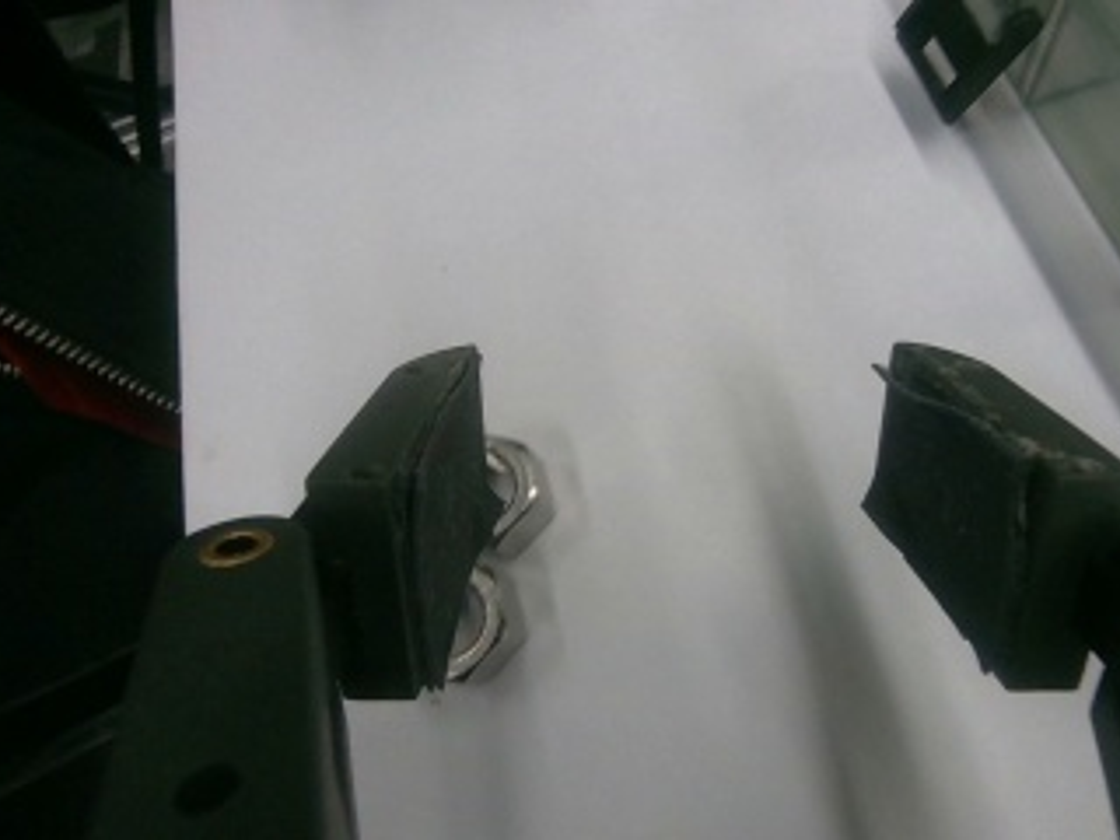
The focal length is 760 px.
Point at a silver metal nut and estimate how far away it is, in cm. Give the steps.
Location: (519, 481)
Edge pixels: (519, 441), (524, 549)
Apparent size = sqrt((524 - 519)**2 + (549 - 441)**2) = 108 px
Real size ~ 2.1 cm
Depth = focal length * real size / apparent size = 760 * 2.1 / 108 = 14.8 cm
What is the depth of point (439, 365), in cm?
9.8
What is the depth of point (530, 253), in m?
0.171
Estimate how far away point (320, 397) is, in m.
0.169
